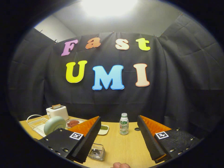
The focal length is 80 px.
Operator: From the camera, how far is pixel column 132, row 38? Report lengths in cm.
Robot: 82.2
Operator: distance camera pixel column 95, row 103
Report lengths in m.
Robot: 0.801
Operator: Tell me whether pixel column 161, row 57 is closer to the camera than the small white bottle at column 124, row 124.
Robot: No
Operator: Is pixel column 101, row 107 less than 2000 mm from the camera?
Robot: Yes
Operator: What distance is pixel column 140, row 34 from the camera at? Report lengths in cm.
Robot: 81.6
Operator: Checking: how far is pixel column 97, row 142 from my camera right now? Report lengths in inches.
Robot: 12.8
